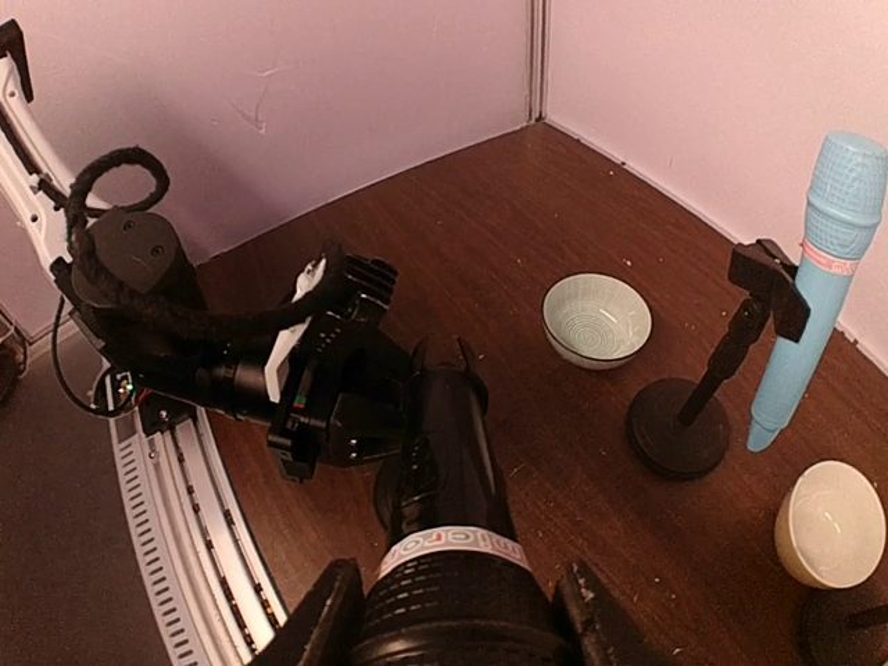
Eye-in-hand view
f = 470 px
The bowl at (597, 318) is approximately 4.3 inches in width.
